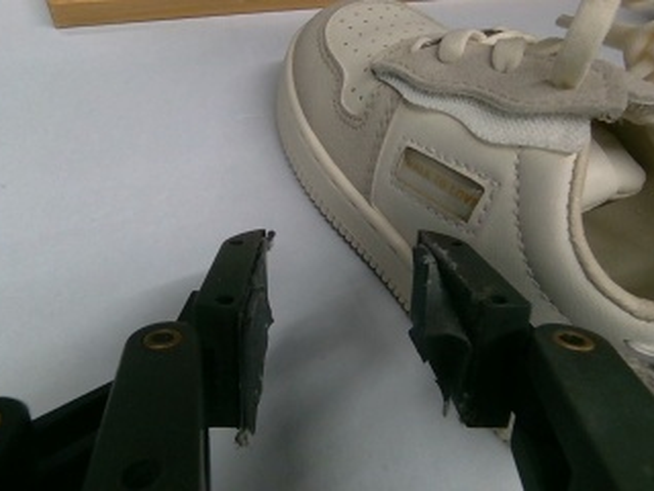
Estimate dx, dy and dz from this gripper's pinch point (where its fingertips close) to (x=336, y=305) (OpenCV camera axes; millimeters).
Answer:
(-1, 10, 18)

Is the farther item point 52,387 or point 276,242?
point 276,242

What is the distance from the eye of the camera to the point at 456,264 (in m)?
0.083

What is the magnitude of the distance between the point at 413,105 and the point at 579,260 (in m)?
0.054

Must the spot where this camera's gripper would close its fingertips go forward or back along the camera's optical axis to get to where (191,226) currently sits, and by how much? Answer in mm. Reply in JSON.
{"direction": "forward", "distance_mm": 19}

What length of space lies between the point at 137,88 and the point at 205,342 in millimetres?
122

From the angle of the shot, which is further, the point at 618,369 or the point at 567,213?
the point at 567,213

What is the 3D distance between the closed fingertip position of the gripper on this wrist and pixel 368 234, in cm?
2.2

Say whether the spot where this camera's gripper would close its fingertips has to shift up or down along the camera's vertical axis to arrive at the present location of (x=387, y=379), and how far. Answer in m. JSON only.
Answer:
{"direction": "down", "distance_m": 0.030}

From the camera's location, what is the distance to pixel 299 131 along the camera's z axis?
0.143 metres

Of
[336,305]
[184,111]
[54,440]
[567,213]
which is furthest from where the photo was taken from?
[184,111]

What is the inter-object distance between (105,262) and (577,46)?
0.409 feet

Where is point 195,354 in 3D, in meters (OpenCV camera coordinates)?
(-0.019, 0.016, 0.063)

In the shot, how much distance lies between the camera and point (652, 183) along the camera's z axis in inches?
4.84

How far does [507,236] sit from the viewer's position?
9.9 centimetres

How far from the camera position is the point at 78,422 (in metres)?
0.062

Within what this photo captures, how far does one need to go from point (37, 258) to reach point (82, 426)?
7.2 centimetres

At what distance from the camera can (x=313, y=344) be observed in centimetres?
12.4

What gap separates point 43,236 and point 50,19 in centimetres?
9.8

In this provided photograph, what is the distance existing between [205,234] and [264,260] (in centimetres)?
4.5

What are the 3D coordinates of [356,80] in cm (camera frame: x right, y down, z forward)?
(0.9, -4.8, 13.1)

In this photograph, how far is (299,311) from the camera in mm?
128

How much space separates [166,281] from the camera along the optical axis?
122 millimetres

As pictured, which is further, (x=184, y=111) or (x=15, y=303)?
(x=184, y=111)

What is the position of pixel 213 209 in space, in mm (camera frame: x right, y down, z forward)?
(-36, -11, 138)

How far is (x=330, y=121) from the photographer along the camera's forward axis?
13.5cm

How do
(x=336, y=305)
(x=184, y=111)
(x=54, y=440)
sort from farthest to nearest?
(x=184, y=111), (x=336, y=305), (x=54, y=440)
